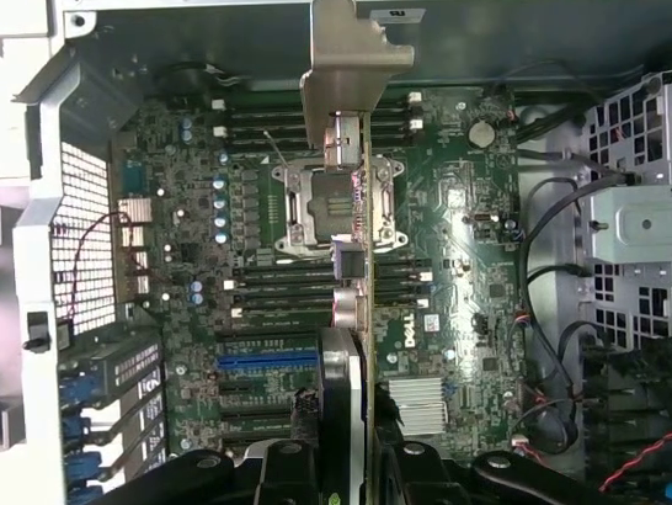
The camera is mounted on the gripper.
Operator: Estimate depth: the spot at pixel (80, 488). Use centimeters. Round it. Write numbers in words.
Robot: Twenty-five centimetres.
Operator: What's the distance from my viewpoint to the spot at pixel (440, 56)? Use centimeters. Round it. Write numbers in words.
Robot: Thirty-three centimetres.
Operator: Is the distance from the camera to the spot at pixel (549, 5) smaller than the distance from the camera to the spot at pixel (302, 499)?
Robot: No.
Operator: Can you tell how far the spot at pixel (265, 325) is from the camera? Use centimeters. Round it. Write numbers in words.
Robot: Thirty-seven centimetres.
